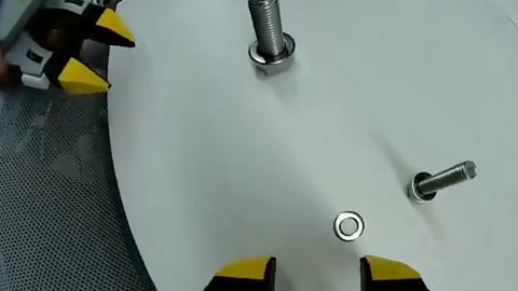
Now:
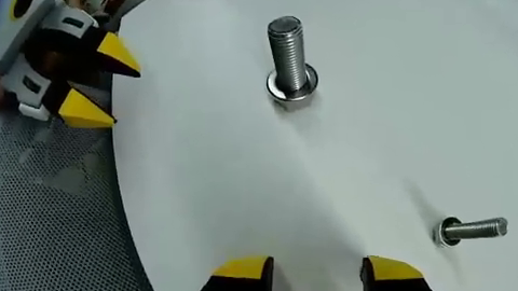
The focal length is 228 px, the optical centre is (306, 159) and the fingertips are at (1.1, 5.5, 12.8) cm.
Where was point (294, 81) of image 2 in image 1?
[272, 46]
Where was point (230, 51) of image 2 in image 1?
[218, 27]
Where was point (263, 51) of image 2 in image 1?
[247, 25]
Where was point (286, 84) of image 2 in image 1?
[266, 50]
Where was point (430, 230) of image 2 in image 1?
[403, 185]
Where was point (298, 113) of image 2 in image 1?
[277, 77]
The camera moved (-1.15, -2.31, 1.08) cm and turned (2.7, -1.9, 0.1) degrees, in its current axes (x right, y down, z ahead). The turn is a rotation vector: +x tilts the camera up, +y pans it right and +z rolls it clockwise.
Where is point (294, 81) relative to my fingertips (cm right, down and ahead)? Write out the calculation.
In image 1: (272, 46)
Lens distortion: too large to triangulate
Estimated depth ≈ 14.5 cm
Right of the camera ≈ -0.8 cm
Down from the camera ≈ -5.2 cm
Offset = (right, down, depth) − fingertips = (-0.8, -5.2, 14.5) − (1.1, 5.5, 12.8) = (-1.9, -10.7, 1.7) cm
Between the fingers? no
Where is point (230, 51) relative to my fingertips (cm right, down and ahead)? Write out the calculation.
In image 1: (218, 27)
Lens distortion: too large to triangulate
Estimated depth ≈ 19.4 cm
Right of the camera ≈ -7.3 cm
Down from the camera ≈ -10.5 cm
Offset = (right, down, depth) − fingertips = (-7.3, -10.5, 19.4) − (1.1, 5.5, 12.8) = (-8.4, -16.0, 6.6) cm
Between the fingers? no
